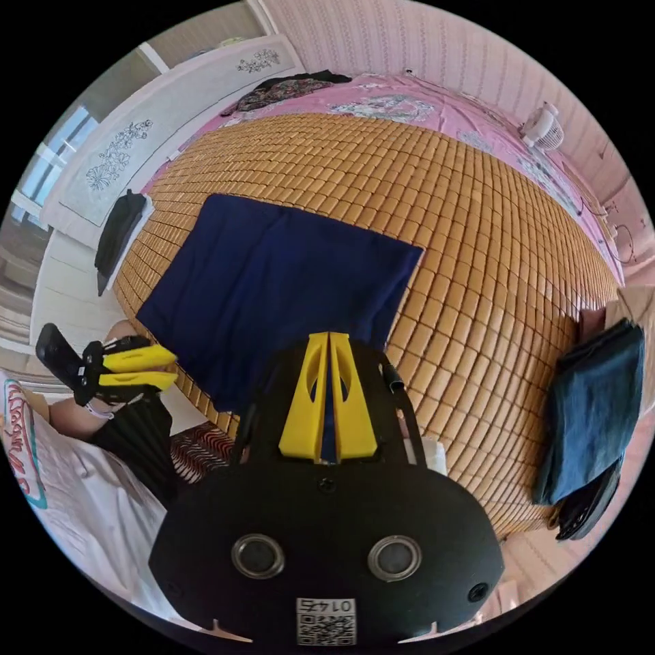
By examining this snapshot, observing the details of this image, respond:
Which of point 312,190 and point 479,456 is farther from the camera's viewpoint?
point 312,190

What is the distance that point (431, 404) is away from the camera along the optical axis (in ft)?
0.604

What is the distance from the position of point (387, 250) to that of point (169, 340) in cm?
35.7

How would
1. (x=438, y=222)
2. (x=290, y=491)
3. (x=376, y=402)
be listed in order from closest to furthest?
(x=290, y=491)
(x=376, y=402)
(x=438, y=222)

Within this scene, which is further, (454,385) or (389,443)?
(454,385)

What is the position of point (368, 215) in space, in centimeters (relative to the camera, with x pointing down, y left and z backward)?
(-16.9, -5.6, -23.9)

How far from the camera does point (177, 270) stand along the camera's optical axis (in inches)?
10.61

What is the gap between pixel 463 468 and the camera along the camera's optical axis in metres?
0.164

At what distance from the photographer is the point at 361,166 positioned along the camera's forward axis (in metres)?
0.256

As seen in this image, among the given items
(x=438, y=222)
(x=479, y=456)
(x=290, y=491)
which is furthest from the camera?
(x=438, y=222)

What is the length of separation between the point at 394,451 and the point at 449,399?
17.3cm

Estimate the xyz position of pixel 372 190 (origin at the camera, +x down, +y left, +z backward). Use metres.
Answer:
(-0.224, -0.068, -0.244)

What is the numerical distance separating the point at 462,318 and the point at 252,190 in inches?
15.78

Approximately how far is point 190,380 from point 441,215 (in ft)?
1.468

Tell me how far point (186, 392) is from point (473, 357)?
39.9 cm

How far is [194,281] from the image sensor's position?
258mm

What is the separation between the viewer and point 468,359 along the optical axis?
18.3 cm

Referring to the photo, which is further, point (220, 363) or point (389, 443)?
point (220, 363)

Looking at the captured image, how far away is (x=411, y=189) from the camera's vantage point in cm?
23.3

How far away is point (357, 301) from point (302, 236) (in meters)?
0.122

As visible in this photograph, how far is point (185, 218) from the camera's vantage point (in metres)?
0.302

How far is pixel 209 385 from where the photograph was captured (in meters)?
0.230

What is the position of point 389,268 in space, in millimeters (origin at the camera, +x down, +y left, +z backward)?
(-78, -71, -213)
